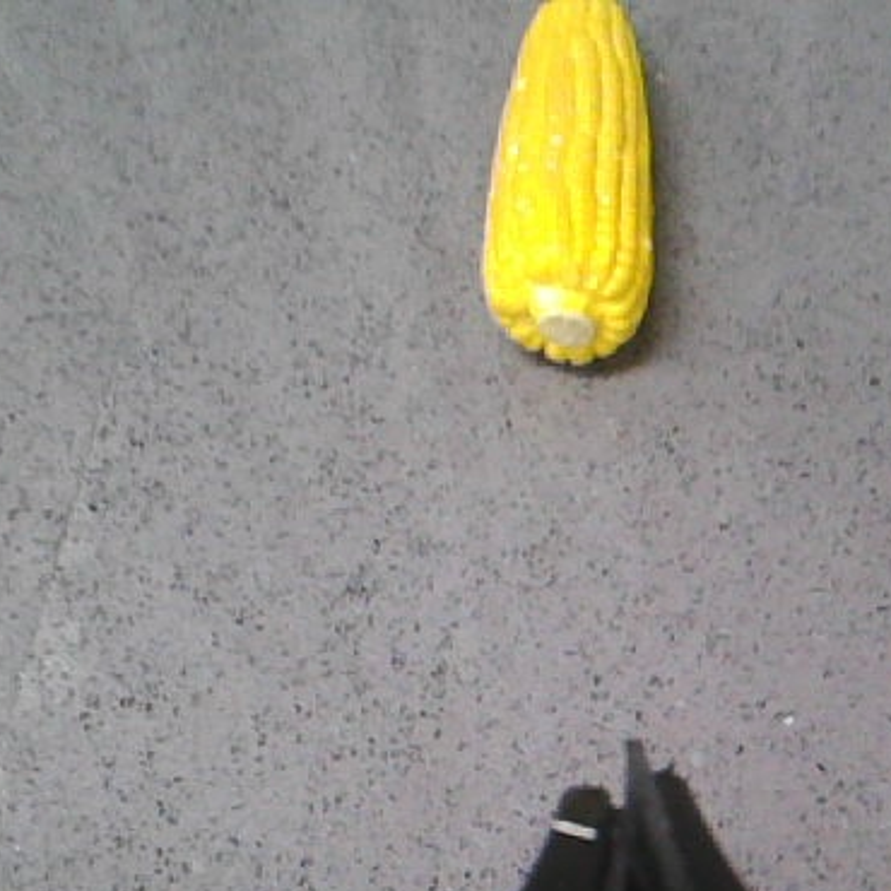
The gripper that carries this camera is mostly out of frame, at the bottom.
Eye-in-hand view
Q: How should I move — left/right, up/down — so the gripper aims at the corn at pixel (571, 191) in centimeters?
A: Slide 2 centimeters left and 5 centimeters up.
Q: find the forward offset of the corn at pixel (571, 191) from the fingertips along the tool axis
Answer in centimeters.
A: The corn at pixel (571, 191) is 27 centimeters ahead.
